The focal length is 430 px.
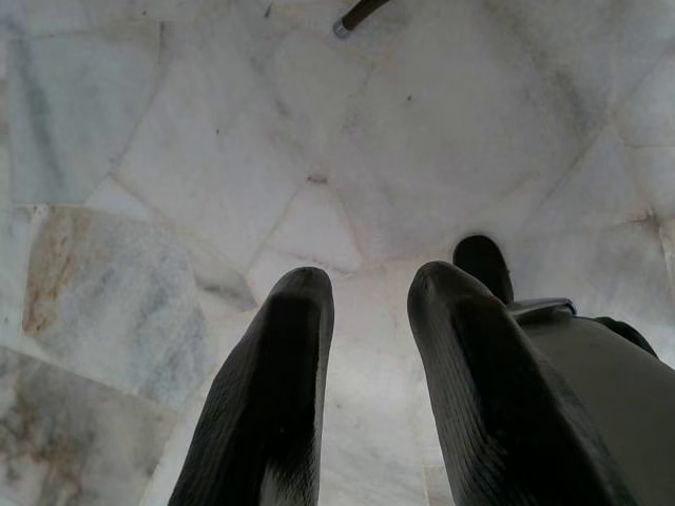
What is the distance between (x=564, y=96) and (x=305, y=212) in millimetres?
413

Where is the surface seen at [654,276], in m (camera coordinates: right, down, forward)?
(0.431, 0.034, 0.590)

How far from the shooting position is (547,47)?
0.605 meters

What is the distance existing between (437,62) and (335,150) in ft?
0.643

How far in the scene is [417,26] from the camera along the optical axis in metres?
0.635

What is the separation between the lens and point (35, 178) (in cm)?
84.2

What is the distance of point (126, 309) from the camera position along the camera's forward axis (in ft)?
2.609

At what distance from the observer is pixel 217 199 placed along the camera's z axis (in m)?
0.731

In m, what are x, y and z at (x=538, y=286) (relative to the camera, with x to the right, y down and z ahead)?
(0.285, 0.049, 0.622)

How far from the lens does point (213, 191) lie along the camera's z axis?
28.82 inches

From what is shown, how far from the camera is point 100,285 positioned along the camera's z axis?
0.808m

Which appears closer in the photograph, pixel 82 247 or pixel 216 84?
pixel 216 84

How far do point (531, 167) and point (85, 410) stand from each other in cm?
91.3

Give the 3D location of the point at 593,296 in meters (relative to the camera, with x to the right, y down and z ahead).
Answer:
(0.357, 0.063, 0.608)

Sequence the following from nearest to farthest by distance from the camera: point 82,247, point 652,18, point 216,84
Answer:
1. point 652,18
2. point 216,84
3. point 82,247

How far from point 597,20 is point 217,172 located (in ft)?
1.990

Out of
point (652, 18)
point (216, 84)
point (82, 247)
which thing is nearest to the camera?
point (652, 18)

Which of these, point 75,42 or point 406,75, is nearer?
point 406,75

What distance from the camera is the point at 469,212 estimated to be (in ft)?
2.086

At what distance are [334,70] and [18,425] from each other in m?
0.946

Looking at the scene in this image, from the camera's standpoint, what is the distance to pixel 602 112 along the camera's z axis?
1.950ft

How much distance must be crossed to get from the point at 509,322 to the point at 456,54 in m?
0.648

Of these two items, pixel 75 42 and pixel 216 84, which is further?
pixel 75 42
